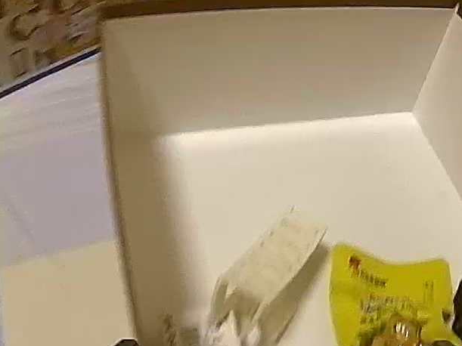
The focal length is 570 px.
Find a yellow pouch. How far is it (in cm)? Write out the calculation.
Location: (391, 311)
Endpoints: (335, 334), (451, 316)
Apparent span = √((451 - 335)² + (334 - 316)²) = 117 px
Physical span ≈ 6.9 cm
Depth = focal length · physical span / apparent span = 570 · 6.9 / 117 = 33.6 cm
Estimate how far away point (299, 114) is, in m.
0.415
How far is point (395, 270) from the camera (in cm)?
35.9
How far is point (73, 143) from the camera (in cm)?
38.1
